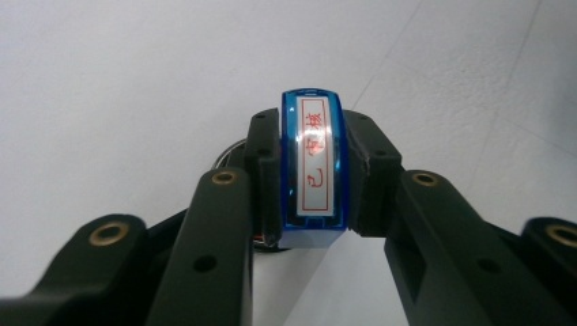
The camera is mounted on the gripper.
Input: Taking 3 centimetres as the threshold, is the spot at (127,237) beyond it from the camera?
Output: yep
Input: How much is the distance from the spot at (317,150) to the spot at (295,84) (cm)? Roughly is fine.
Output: Approximately 12 centimetres.
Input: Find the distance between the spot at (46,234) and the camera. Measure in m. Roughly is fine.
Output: The depth is 0.16 metres.
